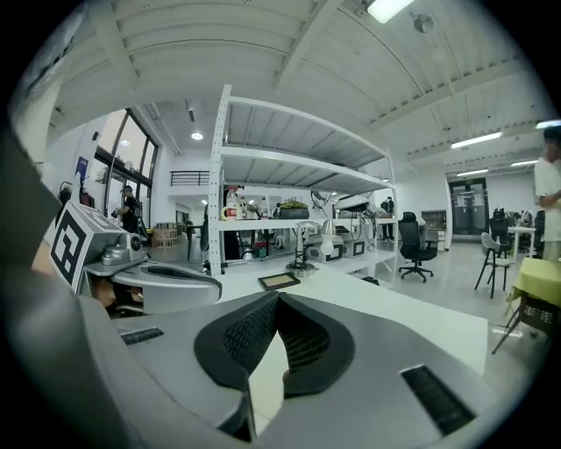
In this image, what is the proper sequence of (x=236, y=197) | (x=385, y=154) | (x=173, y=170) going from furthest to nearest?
1. (x=173, y=170)
2. (x=385, y=154)
3. (x=236, y=197)

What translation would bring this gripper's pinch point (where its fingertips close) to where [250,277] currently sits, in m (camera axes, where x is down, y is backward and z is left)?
(0.196, -0.475, 0.135)

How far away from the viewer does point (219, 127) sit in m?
0.62

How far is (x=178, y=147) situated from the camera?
4.77 metres

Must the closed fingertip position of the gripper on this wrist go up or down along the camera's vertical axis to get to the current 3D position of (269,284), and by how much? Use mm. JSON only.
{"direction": "down", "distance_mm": 181}

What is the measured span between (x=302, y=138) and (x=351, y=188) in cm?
86.4

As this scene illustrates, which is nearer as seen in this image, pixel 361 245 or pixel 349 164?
pixel 361 245

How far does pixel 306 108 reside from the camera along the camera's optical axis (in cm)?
171.1

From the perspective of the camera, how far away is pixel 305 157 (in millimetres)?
1520

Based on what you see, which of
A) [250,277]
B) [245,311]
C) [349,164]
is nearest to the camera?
[245,311]

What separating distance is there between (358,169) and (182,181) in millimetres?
6784

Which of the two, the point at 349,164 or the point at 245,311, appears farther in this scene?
the point at 349,164

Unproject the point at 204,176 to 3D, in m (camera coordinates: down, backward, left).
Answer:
(-2.243, -5.559, 3.602)

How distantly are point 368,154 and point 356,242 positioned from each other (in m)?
1.10

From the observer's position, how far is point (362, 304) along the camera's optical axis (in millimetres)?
325

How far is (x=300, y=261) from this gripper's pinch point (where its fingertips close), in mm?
547

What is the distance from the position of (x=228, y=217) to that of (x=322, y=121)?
1.05 meters

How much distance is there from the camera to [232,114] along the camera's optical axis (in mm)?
792

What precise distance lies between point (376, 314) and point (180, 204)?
7062 mm

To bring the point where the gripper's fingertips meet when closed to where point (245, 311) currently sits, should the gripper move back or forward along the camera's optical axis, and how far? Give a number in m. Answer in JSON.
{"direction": "back", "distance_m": 0.037}

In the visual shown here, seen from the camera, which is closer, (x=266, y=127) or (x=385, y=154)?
(x=266, y=127)

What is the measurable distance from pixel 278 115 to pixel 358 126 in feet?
7.28

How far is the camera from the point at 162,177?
4500 millimetres

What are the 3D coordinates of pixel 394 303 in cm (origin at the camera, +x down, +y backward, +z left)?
(24.0, -28.9, -34.0)

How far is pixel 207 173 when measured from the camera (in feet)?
18.25

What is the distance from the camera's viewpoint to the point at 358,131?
2059mm

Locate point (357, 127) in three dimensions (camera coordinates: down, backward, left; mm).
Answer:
(-1906, -2054, -1506)
